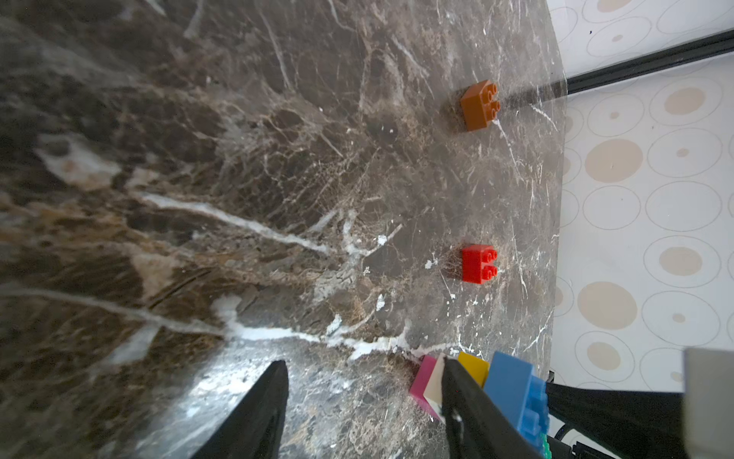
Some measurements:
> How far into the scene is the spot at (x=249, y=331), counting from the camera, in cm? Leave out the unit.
11.3
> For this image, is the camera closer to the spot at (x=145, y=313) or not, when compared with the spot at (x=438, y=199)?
Yes.
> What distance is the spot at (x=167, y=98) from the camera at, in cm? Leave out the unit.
9.0
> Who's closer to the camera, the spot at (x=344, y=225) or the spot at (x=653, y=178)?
spot at (x=344, y=225)
